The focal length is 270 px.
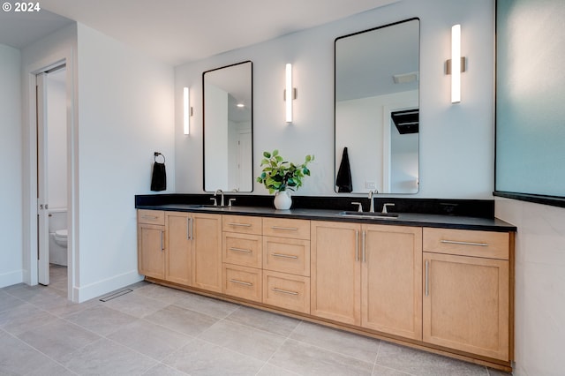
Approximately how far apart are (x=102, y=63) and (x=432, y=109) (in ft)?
10.3

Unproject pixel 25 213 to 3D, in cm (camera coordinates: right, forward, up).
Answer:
(-291, 308, -28)

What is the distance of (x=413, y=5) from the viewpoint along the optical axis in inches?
88.5

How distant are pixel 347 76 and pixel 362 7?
559 mm

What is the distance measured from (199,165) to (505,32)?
121 inches

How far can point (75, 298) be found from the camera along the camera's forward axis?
2.58m

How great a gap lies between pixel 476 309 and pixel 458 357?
0.35 meters

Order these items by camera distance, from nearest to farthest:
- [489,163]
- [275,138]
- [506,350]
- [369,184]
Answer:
[506,350] < [489,163] < [369,184] < [275,138]

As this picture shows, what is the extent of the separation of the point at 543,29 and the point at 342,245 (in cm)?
157

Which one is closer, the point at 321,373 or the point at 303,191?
the point at 321,373

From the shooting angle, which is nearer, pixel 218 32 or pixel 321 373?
pixel 321 373

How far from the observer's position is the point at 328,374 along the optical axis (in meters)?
1.58

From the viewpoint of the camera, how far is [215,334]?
201cm

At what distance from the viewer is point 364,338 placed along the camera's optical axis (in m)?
1.96

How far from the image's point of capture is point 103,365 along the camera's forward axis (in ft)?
5.44

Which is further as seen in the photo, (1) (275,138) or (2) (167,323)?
(1) (275,138)

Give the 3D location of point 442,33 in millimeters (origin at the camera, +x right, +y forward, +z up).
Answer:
(1268, 2160, 1219)

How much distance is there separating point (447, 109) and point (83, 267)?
351cm

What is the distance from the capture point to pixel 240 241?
2.46 meters

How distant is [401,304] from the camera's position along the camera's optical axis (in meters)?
1.82

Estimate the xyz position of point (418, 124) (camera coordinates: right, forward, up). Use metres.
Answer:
(1.13, 2.25, 0.52)

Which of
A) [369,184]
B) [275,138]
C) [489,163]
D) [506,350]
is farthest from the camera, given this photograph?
[275,138]

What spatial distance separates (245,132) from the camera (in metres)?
3.05
